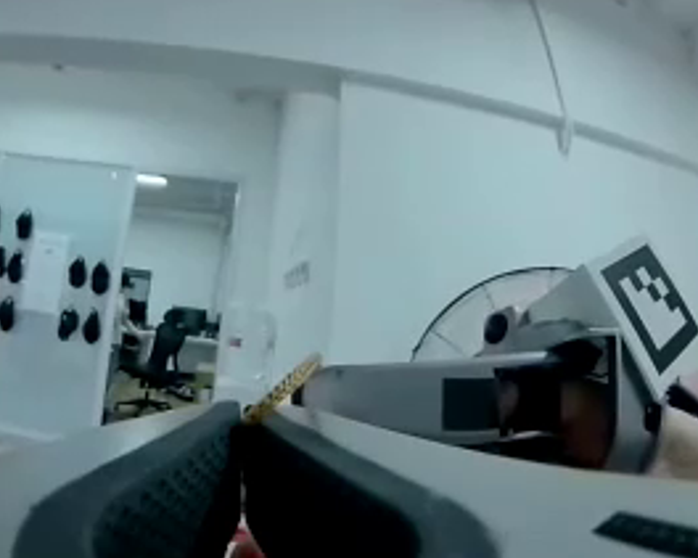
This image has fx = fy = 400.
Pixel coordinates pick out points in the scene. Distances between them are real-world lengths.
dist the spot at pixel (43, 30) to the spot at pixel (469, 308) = 176.6 cm.
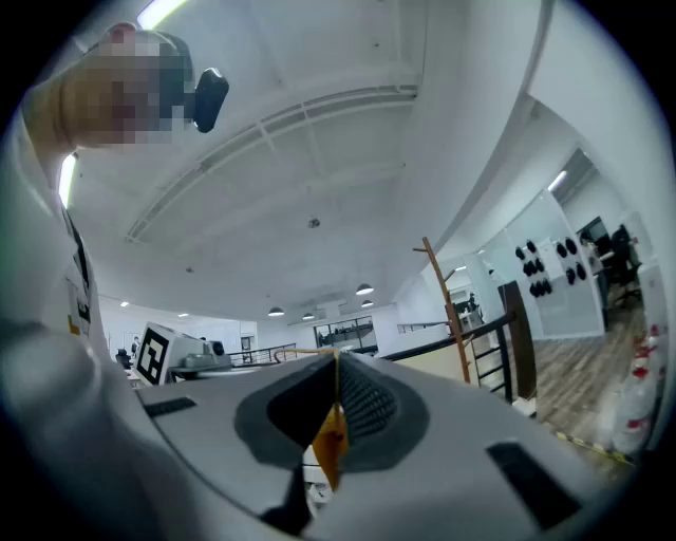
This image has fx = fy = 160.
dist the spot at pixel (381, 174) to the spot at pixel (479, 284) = 344.2 cm.
